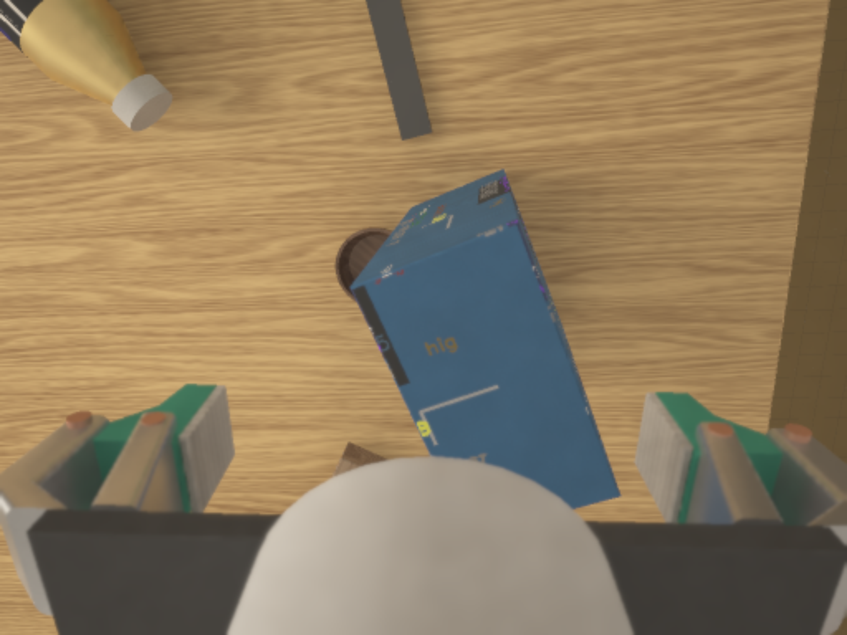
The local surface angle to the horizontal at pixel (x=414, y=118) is 0°.
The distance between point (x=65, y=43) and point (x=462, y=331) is 10 inches.
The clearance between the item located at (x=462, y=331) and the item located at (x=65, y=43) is 6 inches.
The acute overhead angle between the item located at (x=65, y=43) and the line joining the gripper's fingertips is 46°.
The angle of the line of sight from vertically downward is 21°.
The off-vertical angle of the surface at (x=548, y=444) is 90°.
